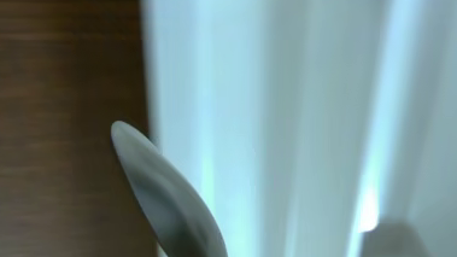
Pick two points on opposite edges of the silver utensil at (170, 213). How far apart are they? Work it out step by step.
Real size ≈ 1.3 cm
Opposite edges: (151, 226), (199, 197)
Size in the image = √((199 - 151)² + (226 - 197)²) = 56 px
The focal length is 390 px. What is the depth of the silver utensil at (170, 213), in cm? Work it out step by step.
Depth = focal length × real size / size in the image = 390 × 1.3 / 56 = 9.1 cm
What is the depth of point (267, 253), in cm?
23.8
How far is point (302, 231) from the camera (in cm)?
21.8
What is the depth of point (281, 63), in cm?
19.4
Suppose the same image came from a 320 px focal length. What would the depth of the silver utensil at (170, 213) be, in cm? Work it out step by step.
Depth = focal length × real size / size in the image = 320 × 1.3 / 56 = 7.4 cm
